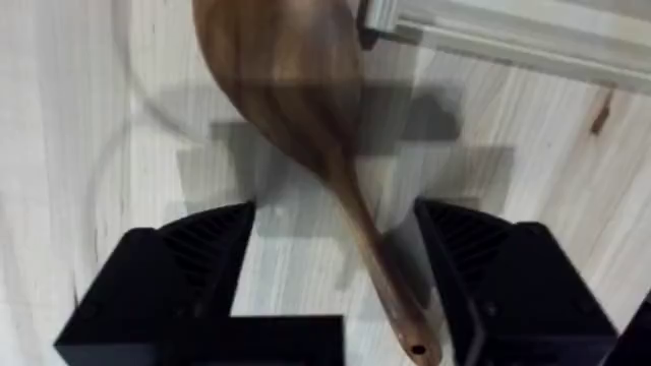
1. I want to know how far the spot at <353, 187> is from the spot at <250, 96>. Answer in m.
0.070 metres
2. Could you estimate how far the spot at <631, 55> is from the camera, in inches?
6.8 inches
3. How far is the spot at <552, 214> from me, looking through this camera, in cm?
20.9 centimetres
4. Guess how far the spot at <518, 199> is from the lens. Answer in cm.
20.6 centimetres
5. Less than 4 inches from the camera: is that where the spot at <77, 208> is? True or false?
False
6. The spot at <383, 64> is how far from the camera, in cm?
18.2 centimetres
